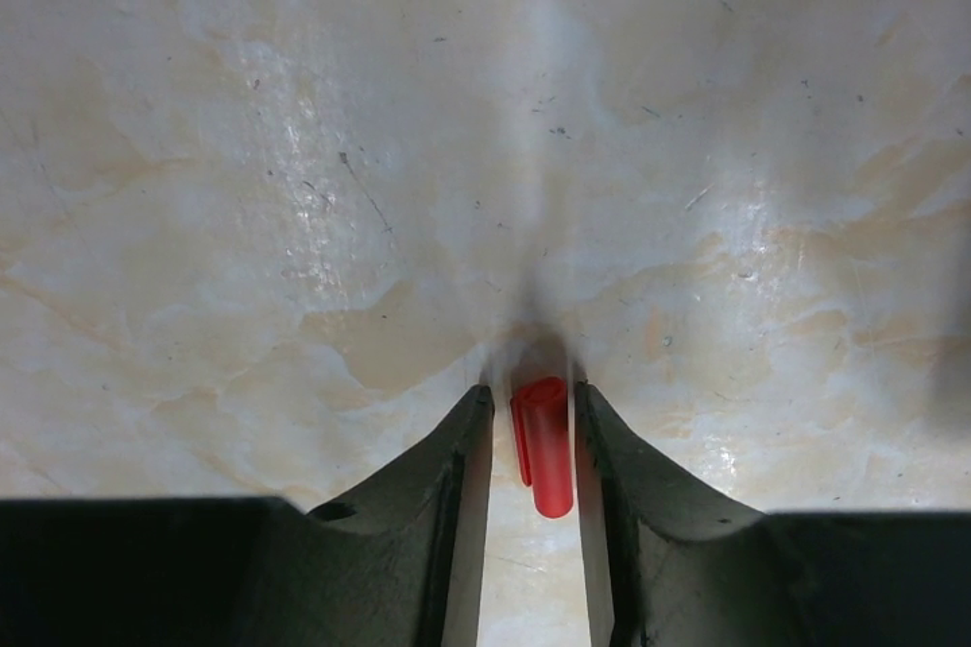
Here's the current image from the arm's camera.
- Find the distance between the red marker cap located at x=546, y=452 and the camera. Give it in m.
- 0.152 meters
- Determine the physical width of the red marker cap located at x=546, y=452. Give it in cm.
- 1.4 centimeters
